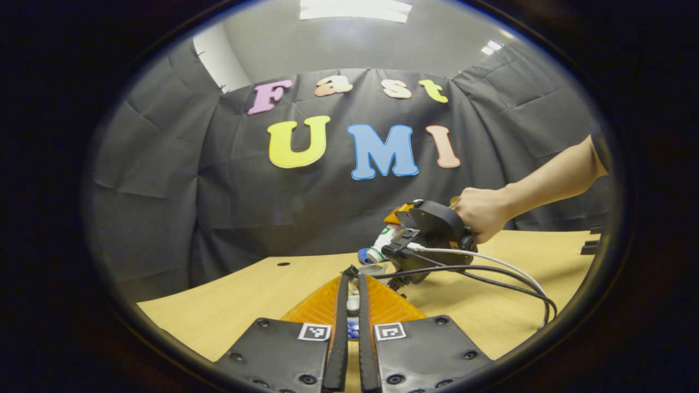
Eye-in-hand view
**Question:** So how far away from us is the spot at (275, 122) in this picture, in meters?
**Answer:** 0.84

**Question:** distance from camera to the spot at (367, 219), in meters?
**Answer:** 0.83

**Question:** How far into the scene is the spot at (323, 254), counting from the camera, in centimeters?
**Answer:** 82

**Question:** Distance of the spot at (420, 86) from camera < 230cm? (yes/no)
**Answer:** yes

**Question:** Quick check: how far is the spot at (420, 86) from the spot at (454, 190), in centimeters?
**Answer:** 87

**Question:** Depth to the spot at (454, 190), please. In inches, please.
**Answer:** 34

